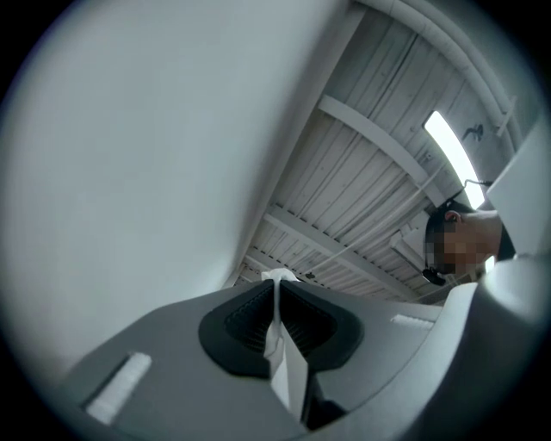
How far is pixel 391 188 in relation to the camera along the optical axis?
4.560 ft

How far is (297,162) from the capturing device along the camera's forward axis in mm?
1766

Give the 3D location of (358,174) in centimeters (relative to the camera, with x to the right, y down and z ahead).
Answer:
(110.5, -59.0, 150.6)

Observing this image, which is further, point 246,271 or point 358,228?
point 246,271

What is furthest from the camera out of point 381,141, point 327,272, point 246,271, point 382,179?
point 246,271

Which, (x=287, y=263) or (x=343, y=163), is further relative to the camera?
(x=287, y=263)

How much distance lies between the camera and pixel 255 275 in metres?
4.561

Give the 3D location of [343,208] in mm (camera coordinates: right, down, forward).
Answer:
(1055, -154, 1888)

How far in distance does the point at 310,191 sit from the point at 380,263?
2.143 meters

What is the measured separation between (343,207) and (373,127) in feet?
3.851

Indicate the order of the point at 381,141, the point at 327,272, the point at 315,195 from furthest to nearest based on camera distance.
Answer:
the point at 327,272
the point at 315,195
the point at 381,141

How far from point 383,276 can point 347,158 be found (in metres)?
2.569

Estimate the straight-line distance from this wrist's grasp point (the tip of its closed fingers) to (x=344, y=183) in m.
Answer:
1.906

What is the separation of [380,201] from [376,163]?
1.869 feet

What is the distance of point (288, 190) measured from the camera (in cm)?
211.1

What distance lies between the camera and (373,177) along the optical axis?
1434 millimetres

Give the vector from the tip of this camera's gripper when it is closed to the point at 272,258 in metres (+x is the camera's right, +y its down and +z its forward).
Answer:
(-0.090, 1.062, 3.395)

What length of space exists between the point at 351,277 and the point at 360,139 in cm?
298.0

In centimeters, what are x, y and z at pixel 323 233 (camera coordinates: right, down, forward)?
(86.3, 27.4, 225.1)

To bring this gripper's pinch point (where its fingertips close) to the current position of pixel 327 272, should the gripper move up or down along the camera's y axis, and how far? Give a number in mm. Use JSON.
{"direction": "down", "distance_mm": 1315}

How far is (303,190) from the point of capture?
2002 millimetres

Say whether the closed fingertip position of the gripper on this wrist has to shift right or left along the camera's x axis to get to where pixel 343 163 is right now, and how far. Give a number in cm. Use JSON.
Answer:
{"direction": "right", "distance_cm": 89.0}

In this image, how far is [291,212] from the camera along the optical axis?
2.352 meters

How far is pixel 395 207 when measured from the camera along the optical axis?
1.488 meters

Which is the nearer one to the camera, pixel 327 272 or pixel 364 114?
pixel 364 114

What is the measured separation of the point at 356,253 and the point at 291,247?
1408mm

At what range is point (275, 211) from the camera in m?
2.180
